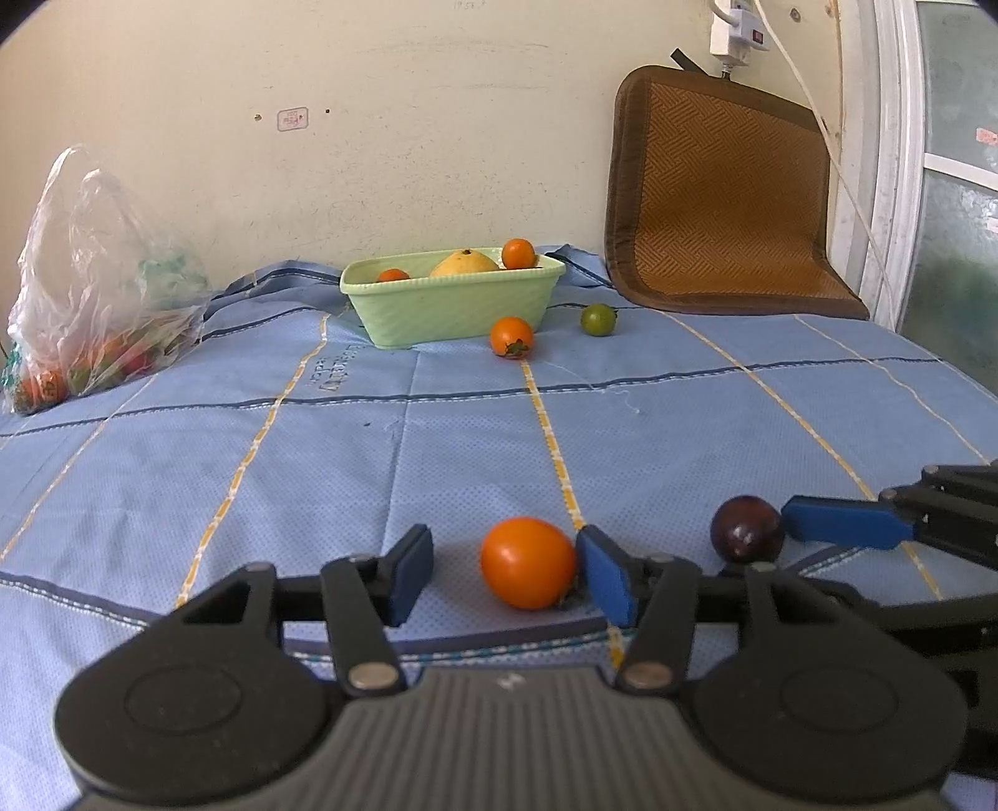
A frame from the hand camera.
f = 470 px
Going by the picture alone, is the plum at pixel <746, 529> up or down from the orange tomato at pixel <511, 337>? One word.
down

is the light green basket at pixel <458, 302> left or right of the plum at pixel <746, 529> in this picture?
left

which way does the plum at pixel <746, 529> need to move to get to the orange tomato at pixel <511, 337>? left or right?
left

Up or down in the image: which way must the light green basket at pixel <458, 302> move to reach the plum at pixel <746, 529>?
down

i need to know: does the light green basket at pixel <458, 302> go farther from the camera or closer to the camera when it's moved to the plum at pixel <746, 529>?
closer

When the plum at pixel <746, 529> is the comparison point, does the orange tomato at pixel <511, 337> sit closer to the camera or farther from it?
farther

